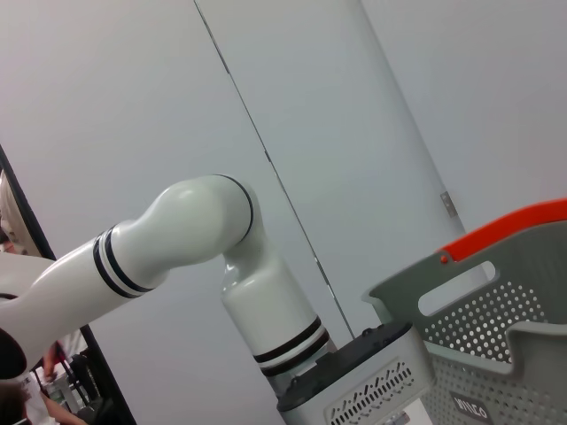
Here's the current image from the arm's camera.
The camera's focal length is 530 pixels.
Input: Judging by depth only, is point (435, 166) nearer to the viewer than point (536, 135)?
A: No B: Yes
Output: A
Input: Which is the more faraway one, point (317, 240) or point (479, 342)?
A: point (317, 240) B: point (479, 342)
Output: A
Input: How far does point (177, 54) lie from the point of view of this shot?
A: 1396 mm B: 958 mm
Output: B
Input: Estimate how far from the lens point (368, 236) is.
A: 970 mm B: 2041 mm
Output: A
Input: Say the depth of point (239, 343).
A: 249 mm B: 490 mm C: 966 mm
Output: C
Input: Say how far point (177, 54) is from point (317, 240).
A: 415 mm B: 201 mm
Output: A
